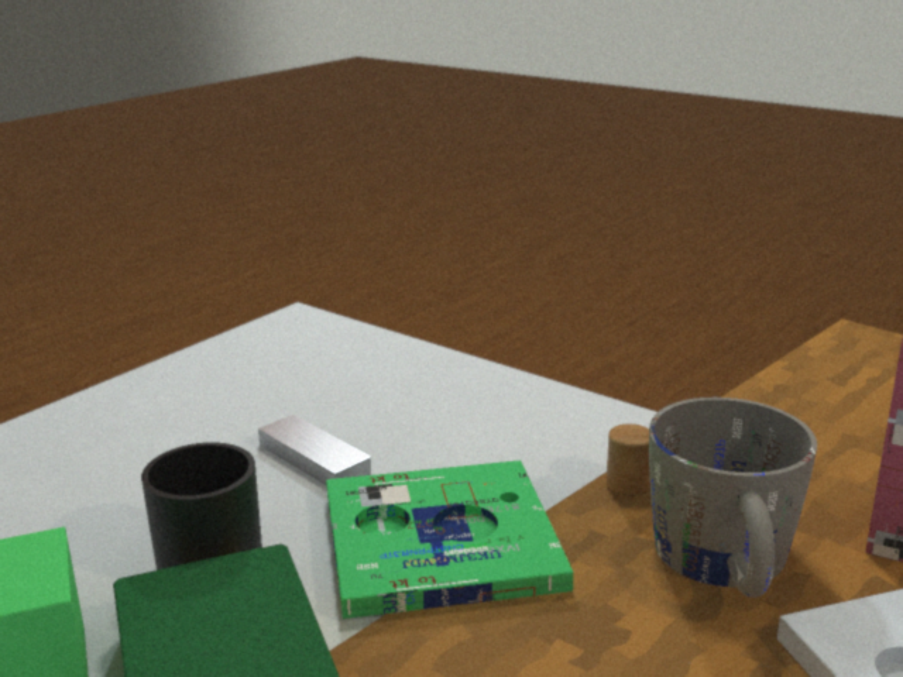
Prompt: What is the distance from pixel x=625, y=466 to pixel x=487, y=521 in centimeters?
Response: 7.9

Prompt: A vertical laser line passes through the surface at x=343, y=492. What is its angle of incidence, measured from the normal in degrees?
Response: 0

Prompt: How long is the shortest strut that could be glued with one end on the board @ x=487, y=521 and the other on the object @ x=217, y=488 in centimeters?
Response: 3.3

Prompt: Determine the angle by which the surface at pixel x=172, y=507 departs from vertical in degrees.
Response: 0

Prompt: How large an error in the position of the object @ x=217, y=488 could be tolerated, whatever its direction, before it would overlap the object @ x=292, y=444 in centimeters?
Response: 6.1

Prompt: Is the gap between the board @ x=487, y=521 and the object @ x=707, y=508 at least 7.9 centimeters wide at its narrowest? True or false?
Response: False

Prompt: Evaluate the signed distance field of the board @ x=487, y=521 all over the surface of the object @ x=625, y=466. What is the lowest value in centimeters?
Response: 4.2

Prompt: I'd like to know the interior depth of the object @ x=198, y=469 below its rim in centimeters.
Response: 5.1

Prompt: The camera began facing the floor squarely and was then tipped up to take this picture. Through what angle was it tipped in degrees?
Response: 67

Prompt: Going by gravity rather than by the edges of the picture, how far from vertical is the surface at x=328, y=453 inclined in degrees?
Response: 90

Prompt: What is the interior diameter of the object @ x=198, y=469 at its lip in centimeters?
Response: 4.5

